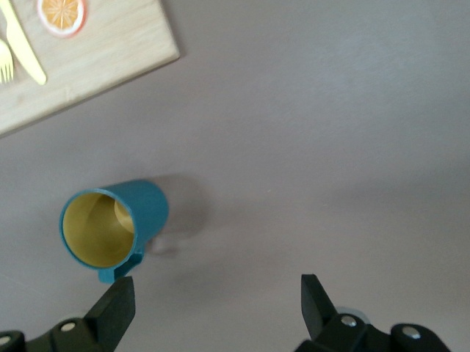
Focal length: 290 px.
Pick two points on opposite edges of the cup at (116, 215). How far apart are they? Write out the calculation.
Real size: about 11.5 cm
Edge pixels: (78, 261), (147, 181)
Apparent size = sqrt((147 - 78)^2 + (261 - 181)^2) = 106 px
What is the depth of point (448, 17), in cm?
29.9
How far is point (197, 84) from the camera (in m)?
0.341
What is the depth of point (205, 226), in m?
0.360
